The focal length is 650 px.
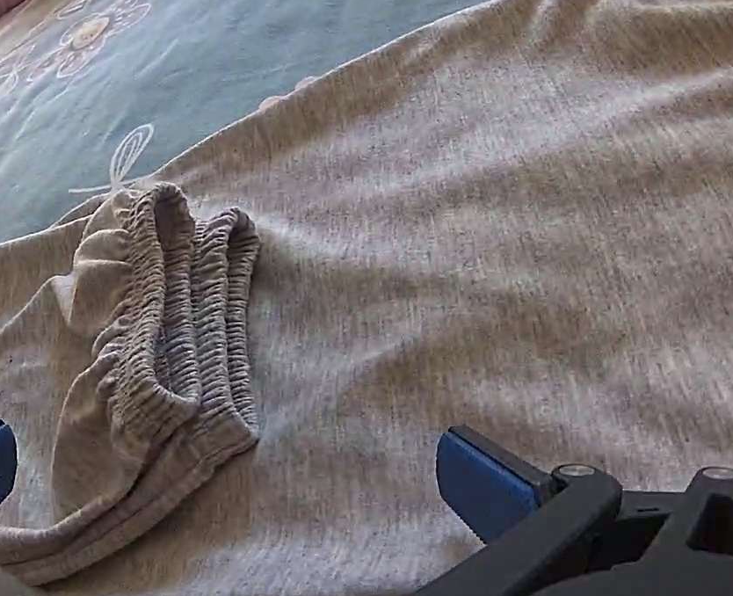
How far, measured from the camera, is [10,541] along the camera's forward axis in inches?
7.37

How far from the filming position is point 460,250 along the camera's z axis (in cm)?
20.9

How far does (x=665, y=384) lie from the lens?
0.16m

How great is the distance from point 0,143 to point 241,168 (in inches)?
14.46

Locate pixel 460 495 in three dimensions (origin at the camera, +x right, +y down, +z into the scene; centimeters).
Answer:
(1.9, 3.7, 12.0)

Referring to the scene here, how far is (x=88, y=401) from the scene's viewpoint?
0.654 ft

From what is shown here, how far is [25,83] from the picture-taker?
625 millimetres

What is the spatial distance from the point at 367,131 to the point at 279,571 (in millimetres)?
189

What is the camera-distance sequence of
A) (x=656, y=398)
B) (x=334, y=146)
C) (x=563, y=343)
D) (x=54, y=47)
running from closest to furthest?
(x=656, y=398) → (x=563, y=343) → (x=334, y=146) → (x=54, y=47)

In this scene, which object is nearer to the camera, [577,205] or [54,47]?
[577,205]

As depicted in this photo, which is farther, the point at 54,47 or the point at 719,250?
the point at 54,47

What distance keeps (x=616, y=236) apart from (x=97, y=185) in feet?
0.99

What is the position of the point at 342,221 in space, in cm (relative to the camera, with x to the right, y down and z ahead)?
(-0.9, -2.9, 25.1)

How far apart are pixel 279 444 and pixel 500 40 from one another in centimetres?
19.9

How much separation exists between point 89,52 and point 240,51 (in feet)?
0.88

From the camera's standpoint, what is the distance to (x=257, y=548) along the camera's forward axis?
6.94 inches

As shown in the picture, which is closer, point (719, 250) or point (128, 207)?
point (719, 250)

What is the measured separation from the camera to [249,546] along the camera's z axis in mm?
178

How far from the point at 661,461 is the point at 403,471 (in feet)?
0.23

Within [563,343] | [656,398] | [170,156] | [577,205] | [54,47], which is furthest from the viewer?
[54,47]

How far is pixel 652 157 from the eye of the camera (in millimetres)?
194

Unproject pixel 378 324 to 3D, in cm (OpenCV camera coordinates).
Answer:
(0.4, 0.8, 20.9)

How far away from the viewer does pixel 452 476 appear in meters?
0.12
